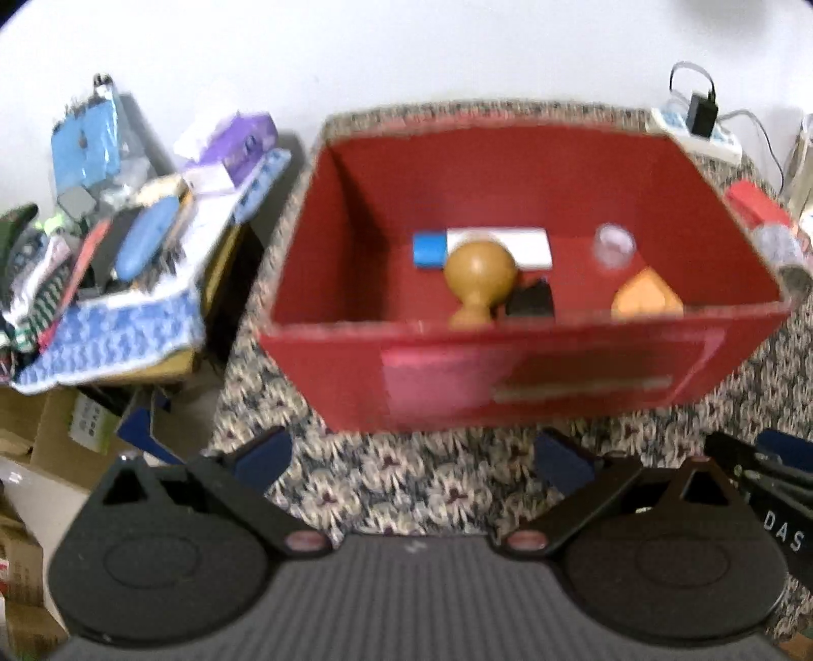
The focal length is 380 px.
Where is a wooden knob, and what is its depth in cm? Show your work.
Position in the image: (481, 271)
Edge pixels: (448, 286), (515, 279)
Apparent size = √((515 − 448)² + (286 − 279)²) = 67 px
Real size ≈ 5.2 cm
Distance = focal length × real size ÷ apparent size = 380 × 5.2 ÷ 67 = 29.5 cm
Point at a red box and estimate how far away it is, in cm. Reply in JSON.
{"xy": [356, 331], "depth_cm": 15.6}
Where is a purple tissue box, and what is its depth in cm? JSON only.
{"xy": [232, 154], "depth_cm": 46.0}
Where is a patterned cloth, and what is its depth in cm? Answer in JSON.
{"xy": [458, 480], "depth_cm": 24.2}
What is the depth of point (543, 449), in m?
0.131
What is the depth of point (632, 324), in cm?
14.7
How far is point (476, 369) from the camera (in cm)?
17.9
